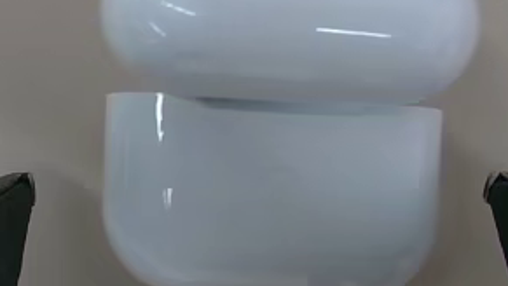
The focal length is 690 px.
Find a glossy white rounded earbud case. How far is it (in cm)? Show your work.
Pixel: (278, 173)
Edge pixels: (107, 111), (440, 131)
Span in pixels = sqrt((440 - 107)^2 + (131 - 111)^2) = 334 px
Real span: about 4.7 cm
Depth = focal length * real span / span in pixels = 690 * 4.7 / 334 = 9.7 cm
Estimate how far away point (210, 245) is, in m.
0.094
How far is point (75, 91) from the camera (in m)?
0.105
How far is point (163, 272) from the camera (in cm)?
9.5
